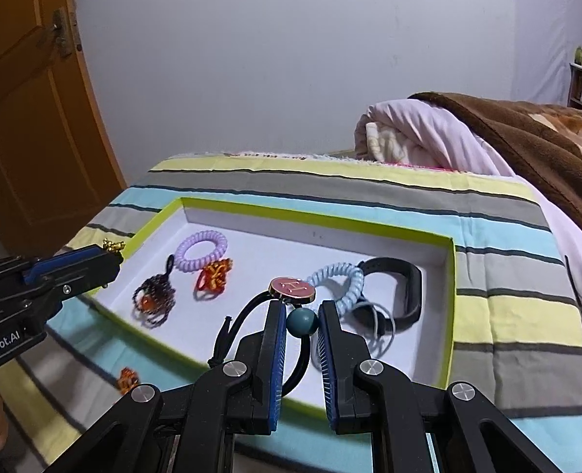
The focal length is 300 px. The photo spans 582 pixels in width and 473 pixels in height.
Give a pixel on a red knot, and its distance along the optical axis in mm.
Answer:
(214, 280), 241 mm

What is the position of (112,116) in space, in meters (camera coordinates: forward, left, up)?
(1.134, 0.836, 0.556)

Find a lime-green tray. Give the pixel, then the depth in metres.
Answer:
[450,298], 0.181 metres

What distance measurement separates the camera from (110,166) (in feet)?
2.980

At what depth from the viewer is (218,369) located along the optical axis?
0.248ft

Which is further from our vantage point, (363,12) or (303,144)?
(303,144)

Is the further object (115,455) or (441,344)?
(441,344)

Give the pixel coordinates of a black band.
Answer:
(399, 293)

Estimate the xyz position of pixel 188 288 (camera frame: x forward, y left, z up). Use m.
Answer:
(0.250, 0.090, -0.045)

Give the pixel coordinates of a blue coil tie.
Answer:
(340,283)

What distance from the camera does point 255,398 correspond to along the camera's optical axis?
69mm

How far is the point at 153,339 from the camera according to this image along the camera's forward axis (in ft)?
0.577

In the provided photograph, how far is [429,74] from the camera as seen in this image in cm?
117.7

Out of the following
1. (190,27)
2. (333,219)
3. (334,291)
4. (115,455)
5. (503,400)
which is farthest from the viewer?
(190,27)

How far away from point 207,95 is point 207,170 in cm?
90.7

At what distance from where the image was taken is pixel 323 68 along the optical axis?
1136mm

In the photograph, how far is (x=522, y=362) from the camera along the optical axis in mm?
148

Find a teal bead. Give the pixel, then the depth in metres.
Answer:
(301, 322), 0.111 metres

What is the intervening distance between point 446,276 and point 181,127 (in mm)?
1299

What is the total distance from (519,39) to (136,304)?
199.7 cm

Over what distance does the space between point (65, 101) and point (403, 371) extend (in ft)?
3.794

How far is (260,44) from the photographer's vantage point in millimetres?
1042

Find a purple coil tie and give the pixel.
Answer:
(203,250)
